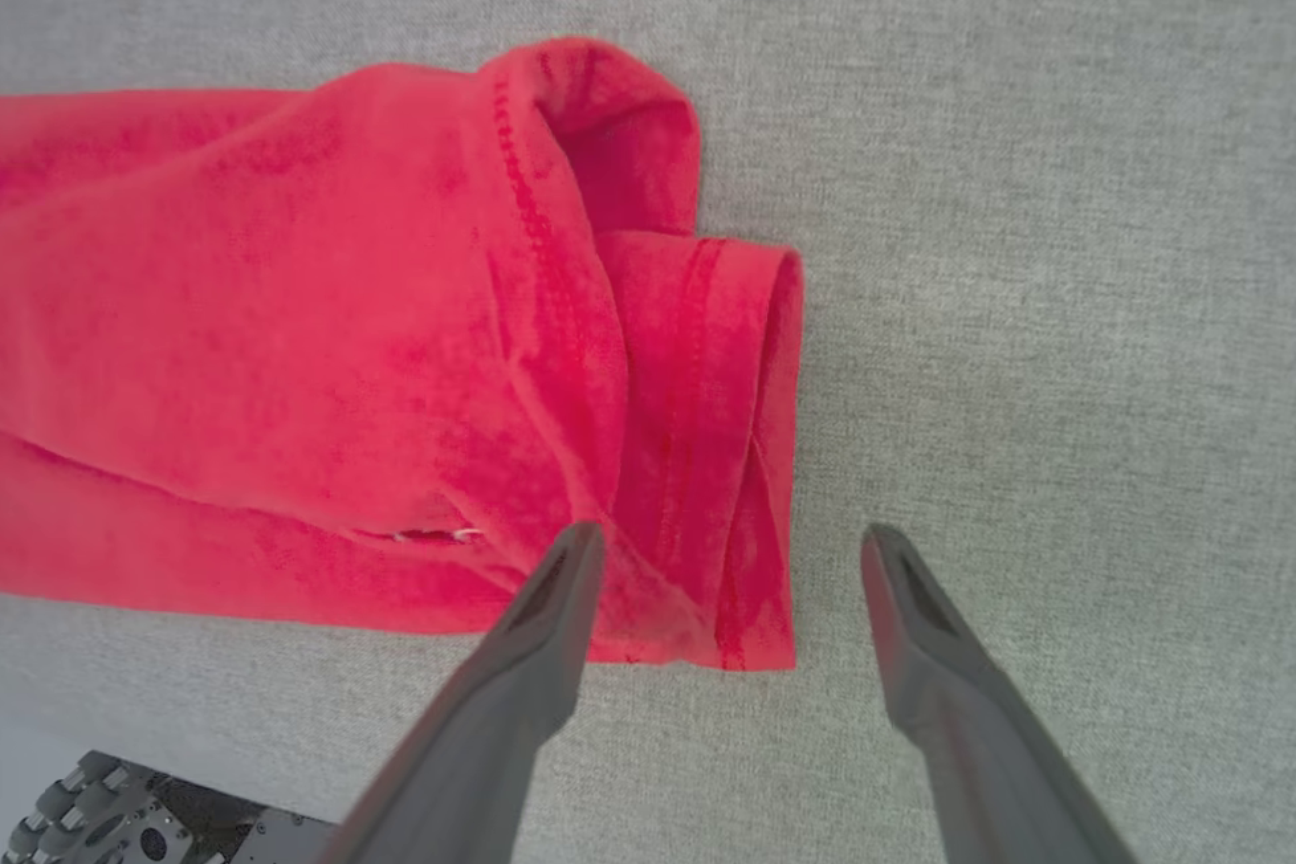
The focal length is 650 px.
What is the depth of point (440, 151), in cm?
12.3
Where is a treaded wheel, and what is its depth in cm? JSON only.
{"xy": [65, 839], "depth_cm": 41.5}
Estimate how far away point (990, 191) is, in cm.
13.8
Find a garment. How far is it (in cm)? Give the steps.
Position in the image: (272, 347)
Opposite edges: (330, 625), (342, 77)
Apparent size = √((342 - 330)² + (625 - 77)²) = 548 px
Real size ≈ 12.9 cm
Distance = focal length × real size / apparent size = 650 × 12.9 / 548 = 15.3 cm
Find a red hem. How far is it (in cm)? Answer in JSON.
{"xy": [724, 455], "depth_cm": 12.8}
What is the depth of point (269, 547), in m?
0.164
